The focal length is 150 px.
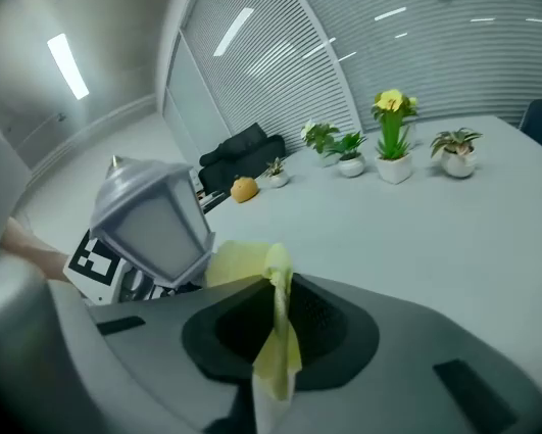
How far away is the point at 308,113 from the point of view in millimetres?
729

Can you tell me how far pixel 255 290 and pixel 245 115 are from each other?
4.323 ft

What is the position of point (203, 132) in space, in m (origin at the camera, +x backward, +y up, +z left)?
(-1.725, 1.069, 0.889)

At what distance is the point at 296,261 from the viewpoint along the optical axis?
0.211 m

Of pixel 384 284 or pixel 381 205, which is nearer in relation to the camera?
pixel 384 284

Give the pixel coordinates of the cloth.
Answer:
(232, 263)

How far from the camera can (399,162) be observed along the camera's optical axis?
7.72 inches

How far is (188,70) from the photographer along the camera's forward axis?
45.03 inches

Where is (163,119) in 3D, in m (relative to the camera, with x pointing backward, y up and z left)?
(-2.661, 2.079, 2.450)

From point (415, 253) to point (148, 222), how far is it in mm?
230

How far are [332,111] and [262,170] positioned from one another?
56.3 cm

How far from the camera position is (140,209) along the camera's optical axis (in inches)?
2.52

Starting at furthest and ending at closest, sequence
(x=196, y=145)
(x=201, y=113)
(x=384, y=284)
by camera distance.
1. (x=196, y=145)
2. (x=201, y=113)
3. (x=384, y=284)

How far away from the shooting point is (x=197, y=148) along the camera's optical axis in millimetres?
2189

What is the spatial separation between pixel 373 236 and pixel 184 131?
293.3cm

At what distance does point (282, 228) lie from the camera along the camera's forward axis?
29.5 cm

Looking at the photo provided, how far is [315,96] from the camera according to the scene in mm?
635

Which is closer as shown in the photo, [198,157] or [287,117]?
[287,117]
